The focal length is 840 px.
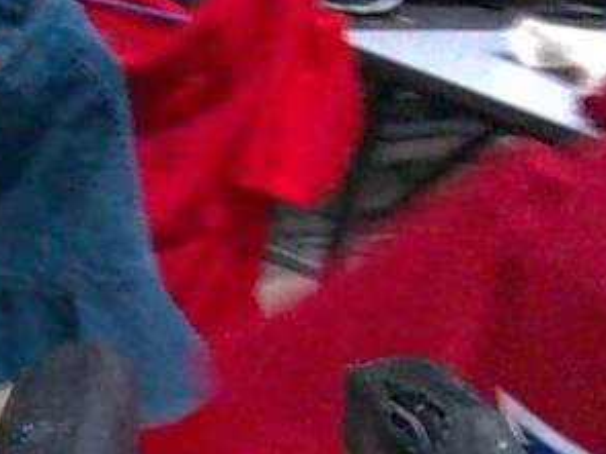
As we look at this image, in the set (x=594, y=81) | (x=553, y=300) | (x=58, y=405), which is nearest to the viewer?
(x=58, y=405)

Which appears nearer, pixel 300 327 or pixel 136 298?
pixel 300 327

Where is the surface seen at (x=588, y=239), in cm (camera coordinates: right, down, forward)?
(9.7, 0.6, 30.9)

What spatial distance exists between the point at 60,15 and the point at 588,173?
397 mm

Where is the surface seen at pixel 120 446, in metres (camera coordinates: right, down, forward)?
(-0.017, 0.021, 0.078)

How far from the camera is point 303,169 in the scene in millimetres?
821

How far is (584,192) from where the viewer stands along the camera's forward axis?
0.312 m

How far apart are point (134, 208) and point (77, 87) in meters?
0.096

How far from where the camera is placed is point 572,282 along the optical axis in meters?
0.312

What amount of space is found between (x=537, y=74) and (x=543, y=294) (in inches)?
26.60

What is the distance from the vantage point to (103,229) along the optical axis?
0.628 metres

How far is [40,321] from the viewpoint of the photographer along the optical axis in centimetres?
70.4

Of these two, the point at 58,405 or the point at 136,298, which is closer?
the point at 58,405

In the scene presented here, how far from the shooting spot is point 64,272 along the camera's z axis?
0.650 meters

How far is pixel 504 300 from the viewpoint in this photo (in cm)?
33.6

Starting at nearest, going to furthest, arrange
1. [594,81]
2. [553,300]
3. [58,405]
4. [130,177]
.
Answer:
[58,405], [553,300], [130,177], [594,81]

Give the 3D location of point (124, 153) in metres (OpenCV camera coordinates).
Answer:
(-0.130, -0.053, 0.609)

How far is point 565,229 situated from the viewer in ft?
1.033

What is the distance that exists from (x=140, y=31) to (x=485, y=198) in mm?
527

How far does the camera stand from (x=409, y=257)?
341 mm

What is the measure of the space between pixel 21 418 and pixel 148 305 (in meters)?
0.583

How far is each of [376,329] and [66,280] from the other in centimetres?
37.2
